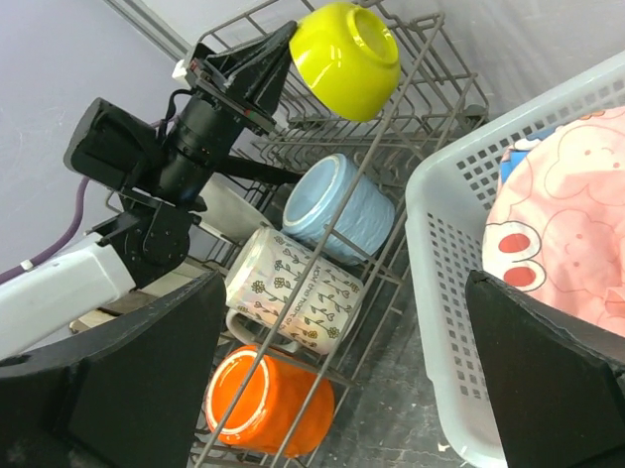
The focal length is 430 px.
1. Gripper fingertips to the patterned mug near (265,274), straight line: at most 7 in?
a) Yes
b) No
b
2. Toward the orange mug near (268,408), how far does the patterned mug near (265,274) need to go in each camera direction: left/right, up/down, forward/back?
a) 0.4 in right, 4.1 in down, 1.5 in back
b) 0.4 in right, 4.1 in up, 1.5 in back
a
